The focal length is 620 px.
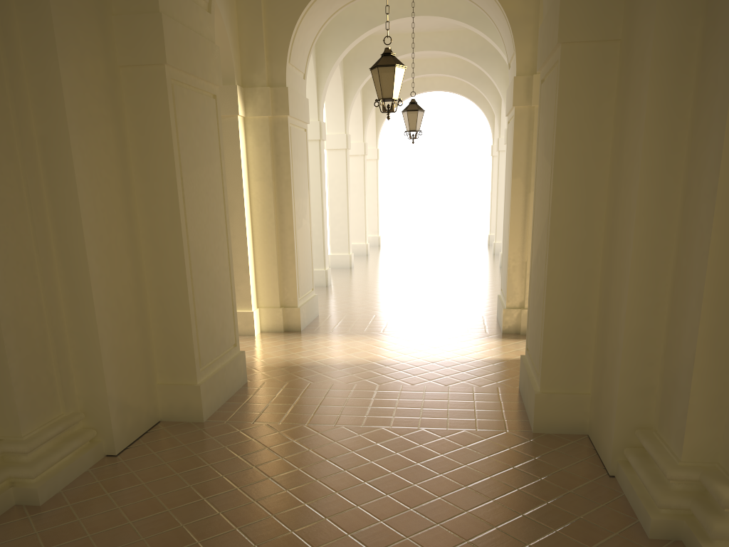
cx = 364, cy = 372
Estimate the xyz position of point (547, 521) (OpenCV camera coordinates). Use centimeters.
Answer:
(136, 111, 466)

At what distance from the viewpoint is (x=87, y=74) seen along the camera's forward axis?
541 centimetres

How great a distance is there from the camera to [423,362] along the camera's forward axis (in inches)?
353

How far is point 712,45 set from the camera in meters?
4.04

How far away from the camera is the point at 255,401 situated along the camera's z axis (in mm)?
7458

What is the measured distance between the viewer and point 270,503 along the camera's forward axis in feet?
16.4

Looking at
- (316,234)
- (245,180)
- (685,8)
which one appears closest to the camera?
(685,8)

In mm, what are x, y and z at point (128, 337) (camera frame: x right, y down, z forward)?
(-2335, -347, 6169)

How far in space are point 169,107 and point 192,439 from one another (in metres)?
3.24

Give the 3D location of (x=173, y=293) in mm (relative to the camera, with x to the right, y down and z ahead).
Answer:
(-1990, -832, 6491)

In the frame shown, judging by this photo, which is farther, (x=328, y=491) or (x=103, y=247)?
(x=103, y=247)

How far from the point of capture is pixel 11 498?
16.5ft

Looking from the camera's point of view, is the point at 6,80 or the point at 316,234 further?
the point at 316,234

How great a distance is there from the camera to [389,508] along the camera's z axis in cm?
490

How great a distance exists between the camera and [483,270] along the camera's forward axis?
1856cm

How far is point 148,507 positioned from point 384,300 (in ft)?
31.3

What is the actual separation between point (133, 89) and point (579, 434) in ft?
18.0

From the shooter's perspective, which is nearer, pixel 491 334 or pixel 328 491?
pixel 328 491

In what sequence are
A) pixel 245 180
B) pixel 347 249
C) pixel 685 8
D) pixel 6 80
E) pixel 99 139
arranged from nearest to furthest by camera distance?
pixel 685 8
pixel 6 80
pixel 99 139
pixel 245 180
pixel 347 249

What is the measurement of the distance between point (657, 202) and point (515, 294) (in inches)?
226

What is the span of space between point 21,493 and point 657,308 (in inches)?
209

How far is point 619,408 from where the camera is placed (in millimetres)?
5170

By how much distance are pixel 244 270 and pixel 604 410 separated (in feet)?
22.3
